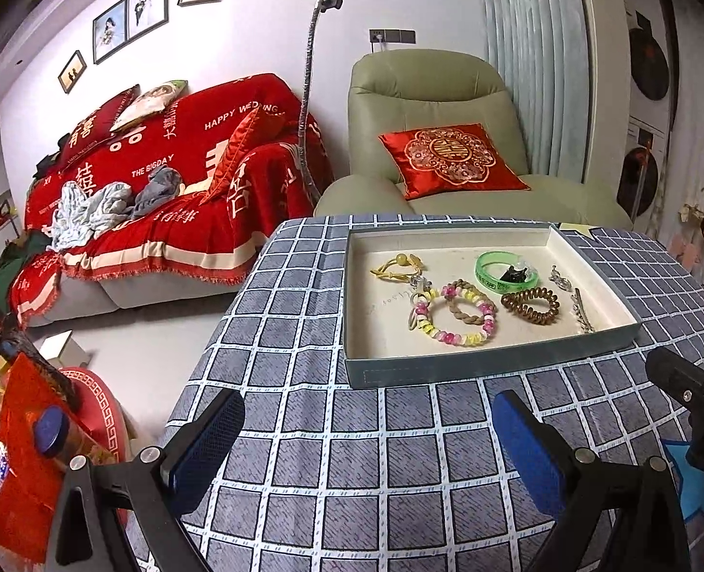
Input: closest to cam between pixel (265, 316) and pixel (354, 260)?
Output: Pixel (265, 316).
Input: Would pixel (141, 289) be farther from the viewpoint than pixel (451, 521)? Answer yes or no.
Output: Yes.
Input: Between pixel (373, 48) and pixel (443, 442), which is further from where the shot was taken?
Output: Pixel (373, 48).
Input: What's the straight distance from pixel (141, 289) over to pixel (451, 521)? Report lengths in millimeters. A rough figure will do.
Output: 1288 millimetres.
Input: Could you work out the distance between pixel (354, 260) and pixel (433, 499)? Report lengths in millimeters. A rough figure will do.
Output: 275 millimetres.
